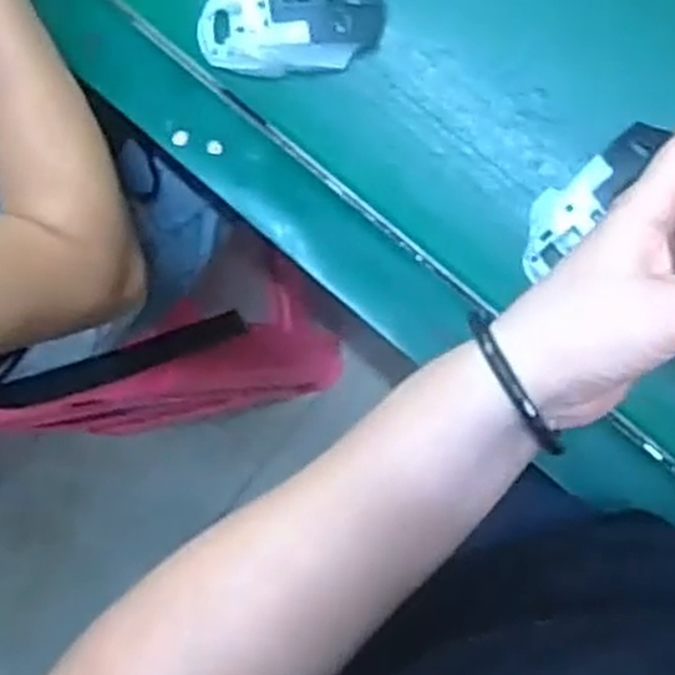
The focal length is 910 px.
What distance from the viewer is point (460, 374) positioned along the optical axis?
326 mm

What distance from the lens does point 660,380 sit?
540 millimetres

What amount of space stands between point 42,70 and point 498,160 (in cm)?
28.1

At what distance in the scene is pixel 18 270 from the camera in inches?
20.88

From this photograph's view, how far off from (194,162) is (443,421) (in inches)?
13.18

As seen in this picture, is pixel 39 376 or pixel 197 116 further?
pixel 39 376

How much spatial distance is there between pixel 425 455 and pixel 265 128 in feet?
1.035

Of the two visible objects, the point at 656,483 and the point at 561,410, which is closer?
the point at 561,410

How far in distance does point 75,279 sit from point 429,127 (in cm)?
23.3

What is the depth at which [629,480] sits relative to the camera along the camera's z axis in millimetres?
535

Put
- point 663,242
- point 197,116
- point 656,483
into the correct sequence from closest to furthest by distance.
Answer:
point 663,242, point 656,483, point 197,116

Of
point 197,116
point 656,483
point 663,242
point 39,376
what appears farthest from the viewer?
point 39,376

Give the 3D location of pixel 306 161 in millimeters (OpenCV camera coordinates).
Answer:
(-18, -113, 573)

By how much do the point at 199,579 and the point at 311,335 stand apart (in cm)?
86.8

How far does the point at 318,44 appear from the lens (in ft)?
1.803

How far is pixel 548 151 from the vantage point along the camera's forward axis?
53.6cm

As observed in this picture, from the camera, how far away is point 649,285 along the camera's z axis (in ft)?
1.015

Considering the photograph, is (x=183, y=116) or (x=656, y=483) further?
(x=183, y=116)

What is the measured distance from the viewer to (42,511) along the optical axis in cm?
145.1

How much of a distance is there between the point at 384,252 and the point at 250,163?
0.102 meters

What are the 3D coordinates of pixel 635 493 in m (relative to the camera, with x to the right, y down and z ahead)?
(0.179, 0.092, 0.535)

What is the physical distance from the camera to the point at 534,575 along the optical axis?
390 millimetres

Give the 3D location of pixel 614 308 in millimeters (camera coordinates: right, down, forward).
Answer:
(98, -11, 312)
